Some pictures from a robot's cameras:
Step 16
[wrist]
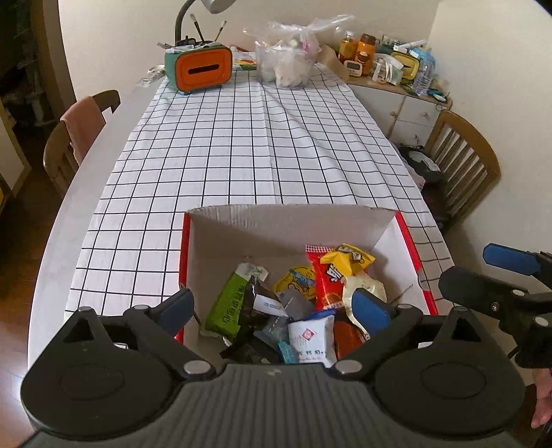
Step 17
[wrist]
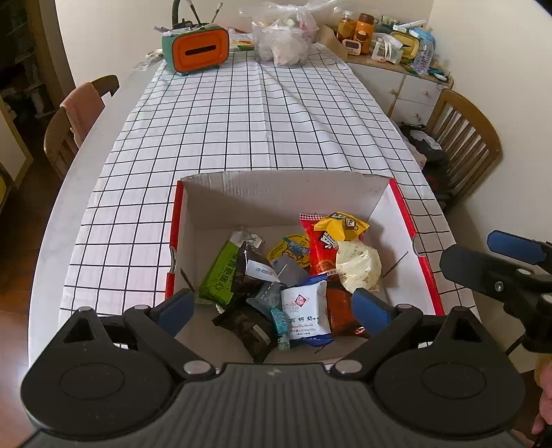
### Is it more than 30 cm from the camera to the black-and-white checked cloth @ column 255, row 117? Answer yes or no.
yes

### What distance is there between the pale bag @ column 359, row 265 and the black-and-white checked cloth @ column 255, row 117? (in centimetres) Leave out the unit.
41.9

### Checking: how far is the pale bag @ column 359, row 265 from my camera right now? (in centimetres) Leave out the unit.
27.7

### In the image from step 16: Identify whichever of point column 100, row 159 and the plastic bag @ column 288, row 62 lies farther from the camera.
plastic bag @ column 288, row 62

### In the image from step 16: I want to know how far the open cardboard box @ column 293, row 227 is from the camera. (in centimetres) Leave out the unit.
33.5

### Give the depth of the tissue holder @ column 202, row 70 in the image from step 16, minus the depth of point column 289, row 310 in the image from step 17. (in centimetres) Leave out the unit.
36.2

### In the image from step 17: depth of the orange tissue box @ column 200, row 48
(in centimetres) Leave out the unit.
61.0

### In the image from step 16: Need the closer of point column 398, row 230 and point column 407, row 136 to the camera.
point column 398, row 230

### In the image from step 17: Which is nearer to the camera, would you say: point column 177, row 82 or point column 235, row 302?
point column 235, row 302

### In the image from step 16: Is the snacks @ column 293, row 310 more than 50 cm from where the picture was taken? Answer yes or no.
no

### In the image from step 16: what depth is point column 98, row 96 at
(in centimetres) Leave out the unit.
66.1

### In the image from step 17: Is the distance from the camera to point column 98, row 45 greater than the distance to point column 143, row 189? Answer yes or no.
yes

